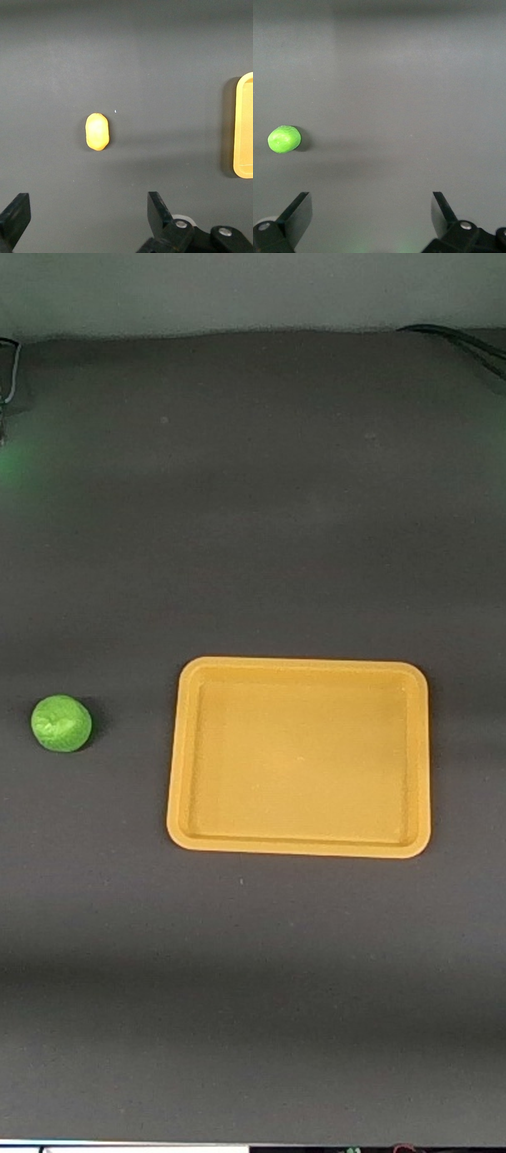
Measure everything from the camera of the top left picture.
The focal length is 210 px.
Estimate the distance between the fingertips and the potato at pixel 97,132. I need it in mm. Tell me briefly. I estimate 316 millimeters.
